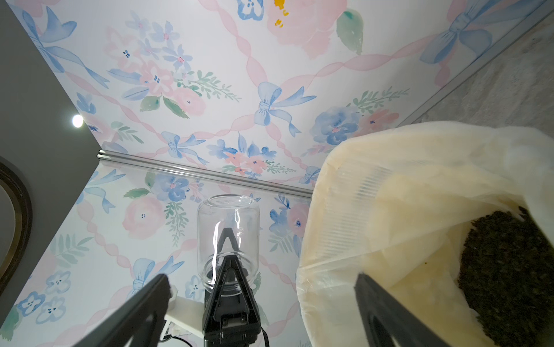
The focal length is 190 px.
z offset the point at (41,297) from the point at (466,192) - 0.274 m.
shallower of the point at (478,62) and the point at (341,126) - The point at (478,62).
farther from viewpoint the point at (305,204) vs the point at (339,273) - The point at (305,204).
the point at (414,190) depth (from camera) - 0.307 m.
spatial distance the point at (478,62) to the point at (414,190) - 0.323 m.
